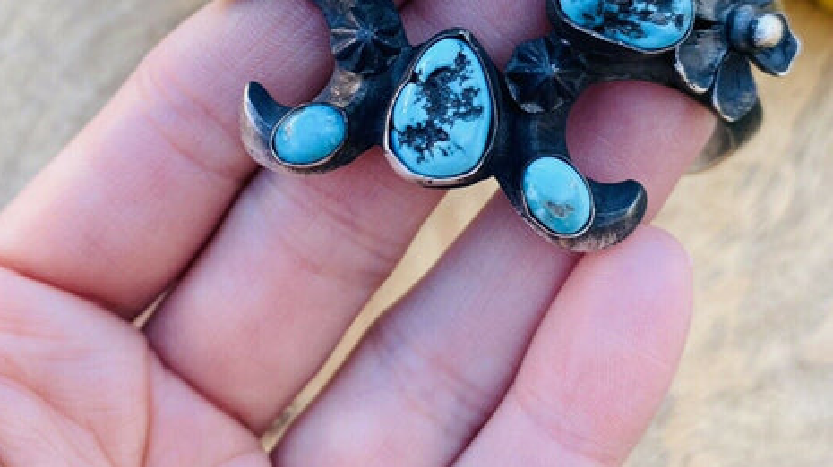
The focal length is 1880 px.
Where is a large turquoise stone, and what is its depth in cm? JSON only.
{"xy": [443, 113], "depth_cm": 21.6}
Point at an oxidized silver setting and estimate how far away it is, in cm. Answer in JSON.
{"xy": [584, 0], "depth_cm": 21.7}
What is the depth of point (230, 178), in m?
0.246
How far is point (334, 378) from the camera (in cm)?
25.3
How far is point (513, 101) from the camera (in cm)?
22.3
